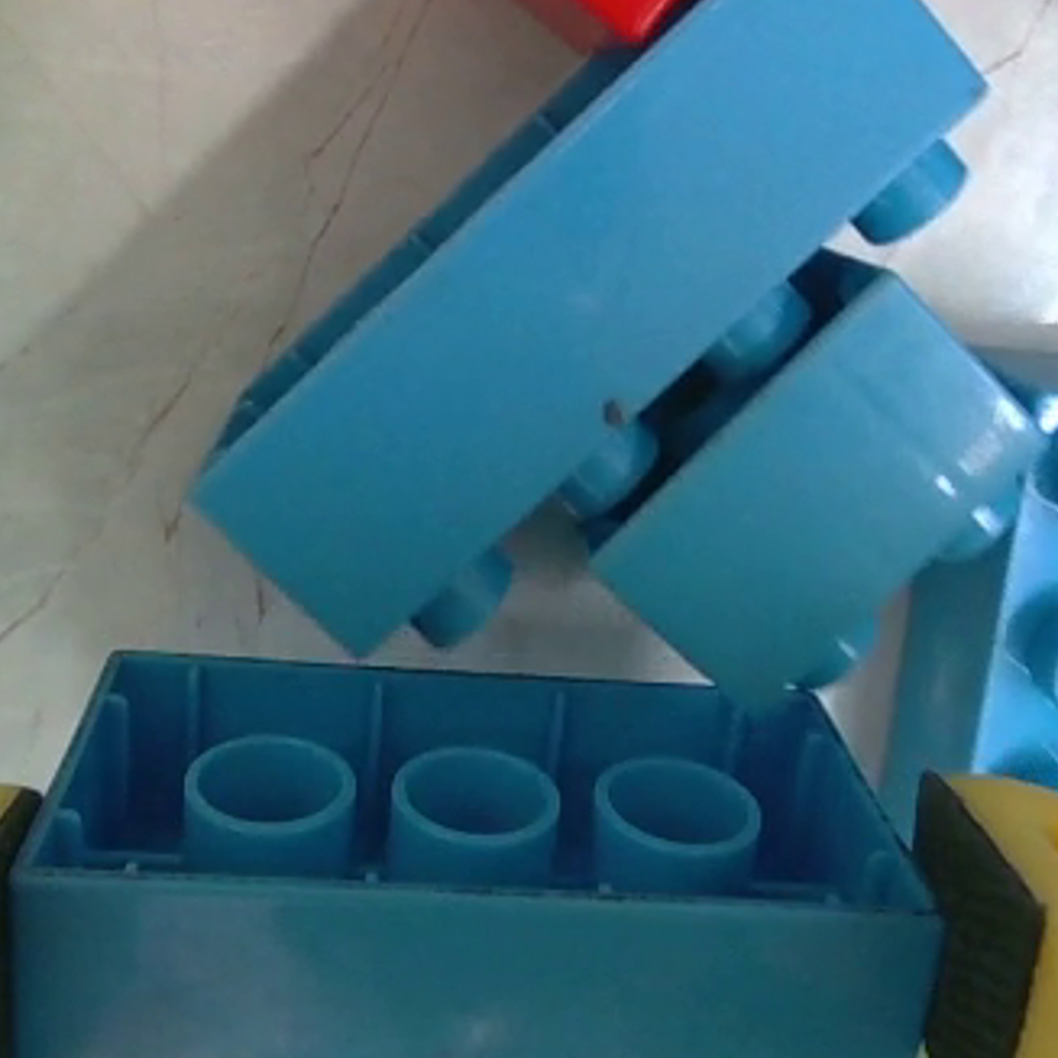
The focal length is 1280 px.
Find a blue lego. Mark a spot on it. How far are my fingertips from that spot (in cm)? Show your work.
Where the fingertips would meet: at (477, 856), depth ≈ 9.3 cm
Blue lego: at (470, 907), depth ≈ 8.1 cm
Forward = object depth - fingertip depth = 8.1 - 9.3 = -1.2 cm
Right of the fingertips ≈ -0.1 cm
Down from the fingertips ≈ -0.1 cm
Distance = √(forward² + right² + down²) = √((-1.2)² + (-0.1)² + (-0.1)²) = 1.2 cm
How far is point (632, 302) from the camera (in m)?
0.092
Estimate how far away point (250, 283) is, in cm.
12.2
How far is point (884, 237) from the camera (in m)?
0.098
